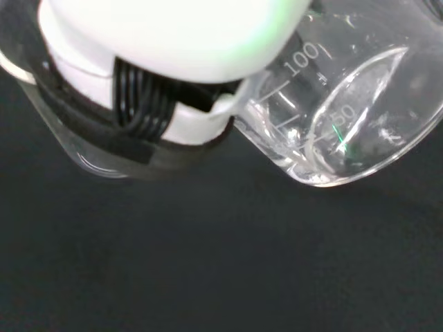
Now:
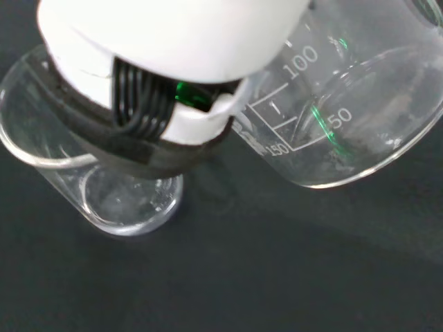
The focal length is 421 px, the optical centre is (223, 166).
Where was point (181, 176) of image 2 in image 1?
hidden
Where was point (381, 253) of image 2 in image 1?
[366, 194]
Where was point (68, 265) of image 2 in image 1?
[51, 207]
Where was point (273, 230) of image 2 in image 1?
[263, 173]
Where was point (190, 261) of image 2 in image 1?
[181, 203]
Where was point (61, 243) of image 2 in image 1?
[43, 184]
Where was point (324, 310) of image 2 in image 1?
[314, 247]
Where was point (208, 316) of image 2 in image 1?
[200, 255]
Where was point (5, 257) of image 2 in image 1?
out of view
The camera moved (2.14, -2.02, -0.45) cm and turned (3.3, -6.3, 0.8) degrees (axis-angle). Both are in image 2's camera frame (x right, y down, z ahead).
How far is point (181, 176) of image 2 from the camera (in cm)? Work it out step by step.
In image 1: hidden, so can't triangulate
Estimated depth ≈ 26.7 cm
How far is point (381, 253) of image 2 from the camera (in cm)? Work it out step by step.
In image 1: (366, 194)
Lens distortion: small
Corrected for the turn = (366, 194) rotated by (-3.3, 6.3, -0.8) degrees = (421, 218)
Disparity in x = 421 - 381 = 40 px
Pixels from centre = 421 - 223 = 198 px
Depth = (focal length × move right - pixels from centre × move ahead) / disparity = (421 × 2.14 - 198 × (-0.45)) / 40 = (900.94 - (-89.1)) / 40 = 990.04 / 40 = 24.8 cm
